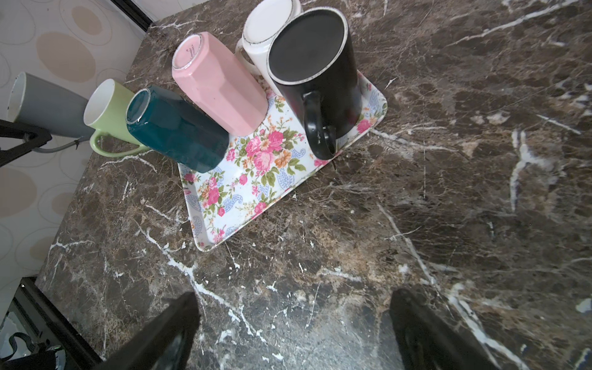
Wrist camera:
(1) A horizontal line sweeps up the photo from the bottom edge. Which of the pink mug near (210, 75) or the cream mug near (272, 13) does it touch first?
Solution: the pink mug
(2) If the photo is cropped starting at the upper edge, would the pink mug near (210, 75) be removed before the cream mug near (272, 13)?
Solution: no
(3) To bring the pink mug near (210, 75) horizontally closer to the black mug near (311, 62), is moving it rightward in the image the wrong way?
Solution: no
